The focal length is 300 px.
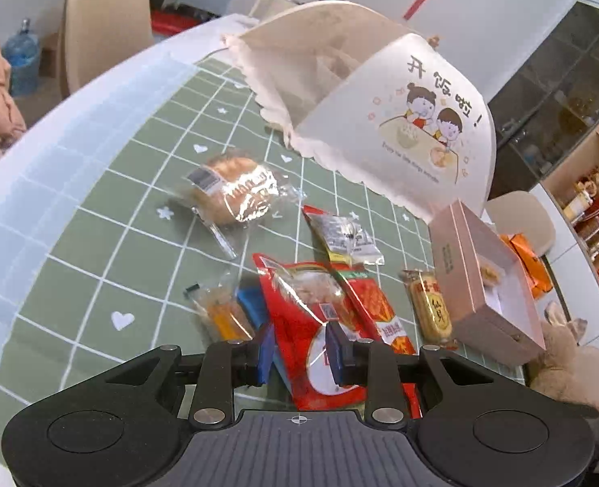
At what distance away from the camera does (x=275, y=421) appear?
58 millimetres

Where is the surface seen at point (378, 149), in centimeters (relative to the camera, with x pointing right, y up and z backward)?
(11.7, 14.1, -42.5)

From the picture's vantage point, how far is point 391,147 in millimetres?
427

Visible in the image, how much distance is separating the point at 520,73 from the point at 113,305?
93.97 inches

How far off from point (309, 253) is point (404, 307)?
0.406ft

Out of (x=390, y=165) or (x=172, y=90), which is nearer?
(x=172, y=90)

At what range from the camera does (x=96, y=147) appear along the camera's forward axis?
23.4cm

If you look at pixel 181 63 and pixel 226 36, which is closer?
pixel 181 63

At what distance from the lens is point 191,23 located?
2.601 meters

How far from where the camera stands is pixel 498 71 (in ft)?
4.982

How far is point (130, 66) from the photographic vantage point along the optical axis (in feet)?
1.102

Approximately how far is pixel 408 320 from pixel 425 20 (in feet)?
6.426

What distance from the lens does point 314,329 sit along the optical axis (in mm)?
202

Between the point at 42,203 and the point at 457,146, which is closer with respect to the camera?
the point at 42,203

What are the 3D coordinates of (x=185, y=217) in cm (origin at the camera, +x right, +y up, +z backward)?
(-9.6, 2.2, -24.2)

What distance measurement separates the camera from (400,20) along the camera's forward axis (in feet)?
4.673

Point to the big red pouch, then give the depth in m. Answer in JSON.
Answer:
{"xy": [309, 323], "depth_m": 0.202}

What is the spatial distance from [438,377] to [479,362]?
1.138 feet
